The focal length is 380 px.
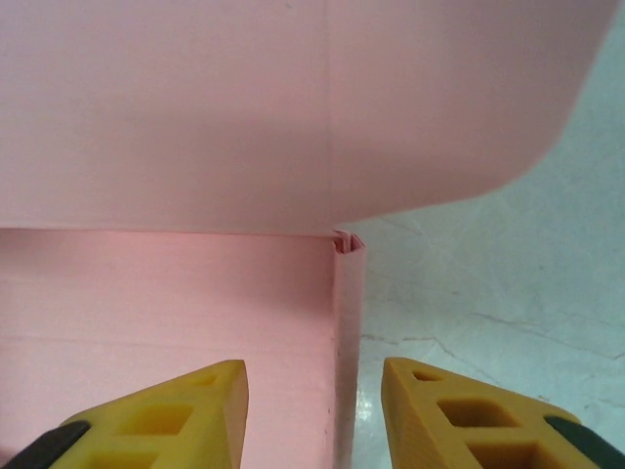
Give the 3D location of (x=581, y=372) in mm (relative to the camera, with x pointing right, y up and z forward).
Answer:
(92, -46, 127)

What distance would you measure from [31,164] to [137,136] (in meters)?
0.041

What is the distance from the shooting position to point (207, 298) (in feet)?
0.441

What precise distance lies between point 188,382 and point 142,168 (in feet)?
0.274

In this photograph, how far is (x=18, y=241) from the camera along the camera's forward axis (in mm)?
139

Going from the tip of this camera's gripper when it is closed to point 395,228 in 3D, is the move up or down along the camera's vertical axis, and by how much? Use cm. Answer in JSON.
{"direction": "up", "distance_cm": 3.8}

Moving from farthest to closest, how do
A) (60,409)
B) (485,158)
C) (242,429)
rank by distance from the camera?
(60,409) > (485,158) > (242,429)

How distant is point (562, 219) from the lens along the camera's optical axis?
0.122 m

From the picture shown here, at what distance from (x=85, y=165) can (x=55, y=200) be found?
0.68 inches

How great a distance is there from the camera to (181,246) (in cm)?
13.4

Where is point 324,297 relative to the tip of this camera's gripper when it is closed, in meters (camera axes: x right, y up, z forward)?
(0.004, 0.014, 0.037)

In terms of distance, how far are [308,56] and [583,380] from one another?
0.462ft

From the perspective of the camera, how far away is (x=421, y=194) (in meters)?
0.125

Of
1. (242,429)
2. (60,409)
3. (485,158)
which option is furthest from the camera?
(60,409)

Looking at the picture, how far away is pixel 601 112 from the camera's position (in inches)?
4.62

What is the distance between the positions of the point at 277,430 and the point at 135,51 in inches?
5.57

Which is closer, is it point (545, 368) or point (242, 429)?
point (242, 429)

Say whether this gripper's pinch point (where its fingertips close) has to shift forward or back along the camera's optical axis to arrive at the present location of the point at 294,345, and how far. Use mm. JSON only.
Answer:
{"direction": "forward", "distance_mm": 40}

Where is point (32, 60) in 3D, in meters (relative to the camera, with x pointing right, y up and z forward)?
(-0.095, 0.061, 0.131)

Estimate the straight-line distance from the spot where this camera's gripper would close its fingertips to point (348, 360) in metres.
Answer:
0.031

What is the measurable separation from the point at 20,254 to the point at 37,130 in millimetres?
45

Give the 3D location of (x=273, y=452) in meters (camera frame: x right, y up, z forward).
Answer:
(-0.012, -0.079, 0.139)

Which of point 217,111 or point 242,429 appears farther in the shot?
point 217,111

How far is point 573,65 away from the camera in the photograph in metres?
0.116

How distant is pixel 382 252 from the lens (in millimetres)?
128

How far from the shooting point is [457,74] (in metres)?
0.120
